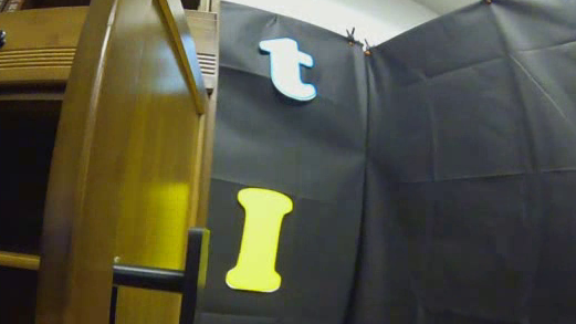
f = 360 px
1. Would you say pixel (245, 183) sits under 50 cm away from the camera? Reply YES or NO.
NO
2. How long would a straight line from pixel (282, 219) to pixel (233, 280) be, in cm? Digits only.
25.2
3. Depth of pixel (433, 65) from the viewer, in cm? Digits only.
104.1
4. Say which is more distant from the camera: pixel (266, 8) or pixel (233, 280).
pixel (266, 8)
5. In three-dimensional space, how far apart are pixel (400, 77) and pixel (245, 183), in cm? Digits only.
68.6
6. How far does the camera sit from pixel (400, 77), in cm? Digits only.
117.8
